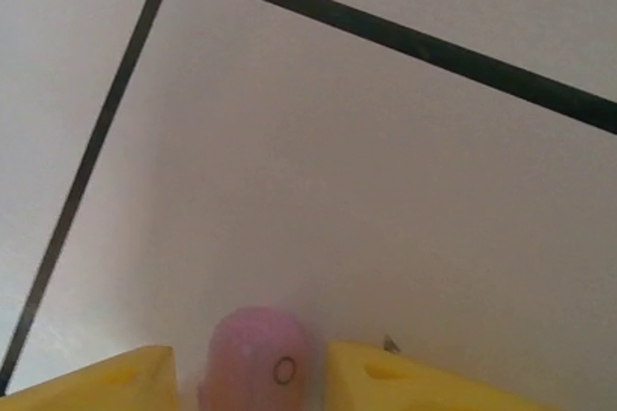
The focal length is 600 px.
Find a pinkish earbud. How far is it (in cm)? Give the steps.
Position in the image: (254, 383)
Endpoints: (207, 366), (303, 391)
Span in the image = √((303 - 207)² + (391 - 366)²) = 99 px
Physical span ≈ 1.6 cm
Distance = focal length × physical span / span in the image = 600 × 1.6 / 99 = 9.7 cm
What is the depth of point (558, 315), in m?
0.081
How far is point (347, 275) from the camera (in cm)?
9.5
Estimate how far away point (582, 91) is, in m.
0.081
